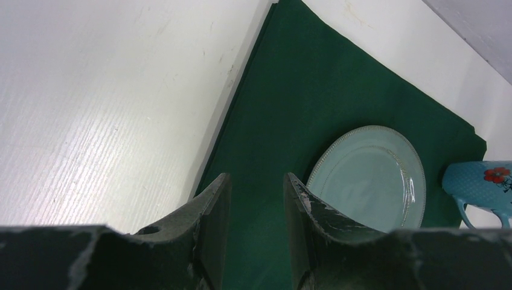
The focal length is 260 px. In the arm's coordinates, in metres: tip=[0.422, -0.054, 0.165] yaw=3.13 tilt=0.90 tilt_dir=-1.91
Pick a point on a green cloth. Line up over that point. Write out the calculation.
Green cloth: at (317, 90)
Going straight down, the gripper lands at: (206, 157)
Gap right in the image: about 0.141 m
Gap up in the image: about 0.080 m
Image right, in the arm's axes = (cos(yaw), sin(yaw)) = (cos(3.13), sin(3.13)) = (-1.000, 0.012)
Image up, in the arm's axes = (-sin(yaw), cos(yaw)) = (-0.012, -1.000)
Move = gap right * image right + gap up * image up = 0.141 * (-1.000, 0.012) + 0.080 * (-0.012, -1.000) = (-0.142, -0.078) m
New position = tip + move = (0.422, -0.054) + (-0.142, -0.078) = (0.280, -0.132) m
Length of the move = sqrt((-0.142)^2 + (-0.078)^2) = 0.162 m
Already lined up (within 0.02 m)? 0.162 >= 0.02, so no
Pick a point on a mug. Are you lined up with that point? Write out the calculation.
Mug: at (477, 180)
Going straight down, the gripper lands at: (206, 157)
Gap right in the image: about 0.384 m
Gap up in the image: about -0.046 m
Image right, in the arm's axes = (cos(yaw), sin(yaw)) = (cos(3.13), sin(3.13)) = (-1.000, 0.012)
Image up, in the arm's axes = (-sin(yaw), cos(yaw)) = (-0.012, -1.000)
Move = gap right * image right + gap up * image up = 0.384 * (-1.000, 0.012) + (-0.046) * (-0.012, -1.000) = (-0.383, 0.051) m
New position = tip + move = (0.422, -0.054) + (-0.383, 0.051) = (0.039, -0.003) m
Length of the move = sqrt((-0.383)^2 + 0.051^2) = 0.386 m
Lined up (within 0.02 m)? 0.386 >= 0.02, so no
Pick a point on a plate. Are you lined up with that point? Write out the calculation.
Plate: at (367, 178)
Going straight down, the gripper lands at: (206, 157)
Gap right in the image: about 0.223 m
Gap up in the image: about -0.038 m
Image right, in the arm's axes = (cos(yaw), sin(yaw)) = (cos(3.13), sin(3.13)) = (-1.000, 0.012)
Image up, in the arm's axes = (-sin(yaw), cos(yaw)) = (-0.012, -1.000)
Move = gap right * image right + gap up * image up = 0.223 * (-1.000, 0.012) + (-0.038) * (-0.012, -1.000) = (-0.223, 0.041) m
New position = tip + move = (0.422, -0.054) + (-0.223, 0.041) = (0.199, -0.013) m
Length of the move = sqrt((-0.223)^2 + 0.041^2) = 0.227 m
Lined up (within 0.02 m)? 0.227 >= 0.02, so no
